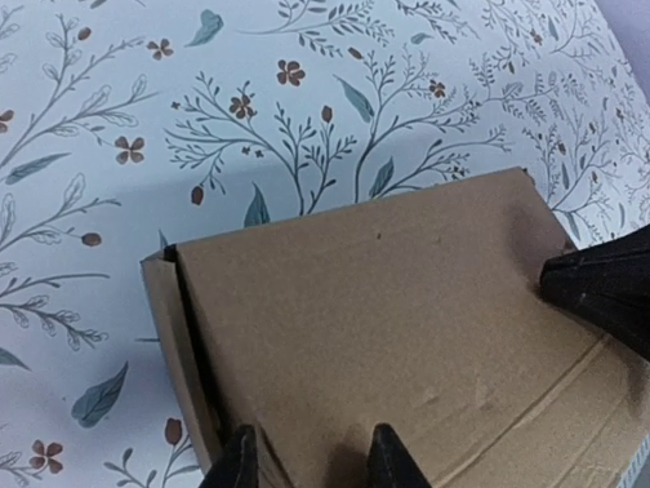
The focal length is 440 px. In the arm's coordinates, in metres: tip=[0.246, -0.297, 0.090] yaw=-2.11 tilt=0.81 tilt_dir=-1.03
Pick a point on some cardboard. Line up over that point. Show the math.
Cardboard: at (315, 328)
Going straight down, the gripper lands at: (314, 446)
Gap right in the image: about 0.008 m
Gap up in the image: about 0.028 m
Image right, in the arm's axes = (cos(yaw), sin(yaw)) = (cos(-2.11), sin(-2.11)) = (-0.513, -0.858)
Image up, in the arm's axes = (-sin(yaw), cos(yaw)) = (0.858, -0.513)
Move = gap right * image right + gap up * image up = 0.008 * (-0.513, -0.858) + 0.028 * (0.858, -0.513) = (0.020, -0.021) m
Goal = tip + move = (0.246, -0.297) + (0.020, -0.021) = (0.266, -0.318) m
Distance to move = sqrt(0.020^2 + (-0.021)^2) = 0.029 m
Lined up before moving (within 0.02 m)? 0.029 >= 0.02, so no
